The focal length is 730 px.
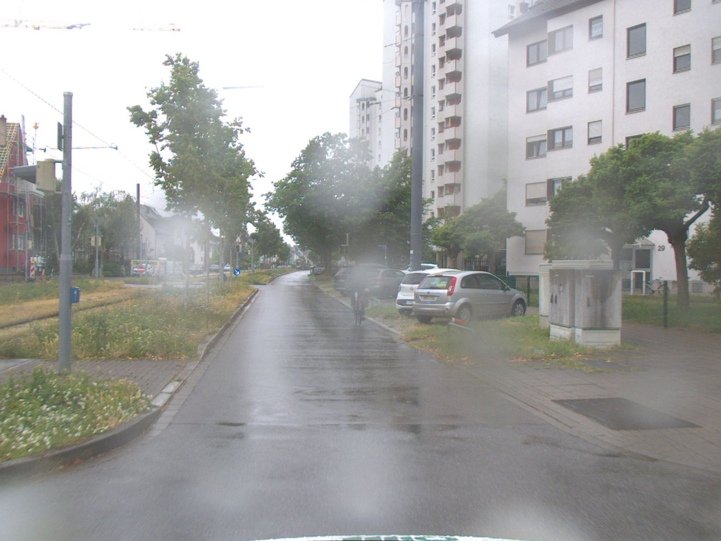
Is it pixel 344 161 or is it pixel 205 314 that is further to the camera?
pixel 344 161

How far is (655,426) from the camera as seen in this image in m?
7.25

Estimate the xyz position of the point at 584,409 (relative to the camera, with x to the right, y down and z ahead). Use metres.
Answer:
(2.47, 1.46, 8.03)

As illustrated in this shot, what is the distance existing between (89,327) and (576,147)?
34.0 meters

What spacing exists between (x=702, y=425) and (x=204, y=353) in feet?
25.8

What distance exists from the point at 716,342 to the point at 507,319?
586 cm

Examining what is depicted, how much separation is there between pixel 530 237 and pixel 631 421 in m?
38.5

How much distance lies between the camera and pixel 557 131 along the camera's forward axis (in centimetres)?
4235

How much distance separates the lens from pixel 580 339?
46.0ft

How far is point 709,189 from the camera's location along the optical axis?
17.1m

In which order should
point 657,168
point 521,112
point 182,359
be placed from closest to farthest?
point 182,359
point 657,168
point 521,112

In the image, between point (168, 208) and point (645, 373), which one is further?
point (168, 208)

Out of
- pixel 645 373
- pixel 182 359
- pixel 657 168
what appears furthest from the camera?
pixel 657 168

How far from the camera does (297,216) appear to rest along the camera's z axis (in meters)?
77.3

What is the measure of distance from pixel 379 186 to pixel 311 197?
23.6ft

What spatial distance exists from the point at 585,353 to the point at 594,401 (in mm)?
4398

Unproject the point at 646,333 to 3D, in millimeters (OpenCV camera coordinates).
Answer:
(6233, 1300, 15828)

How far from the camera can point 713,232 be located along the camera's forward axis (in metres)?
22.4

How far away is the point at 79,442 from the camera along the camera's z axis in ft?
18.8

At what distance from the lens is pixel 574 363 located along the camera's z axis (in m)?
11.5

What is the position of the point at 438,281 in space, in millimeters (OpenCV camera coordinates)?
(2169, 301, 20285)

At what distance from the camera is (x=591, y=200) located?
2455 cm

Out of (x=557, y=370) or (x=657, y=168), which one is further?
(x=657, y=168)
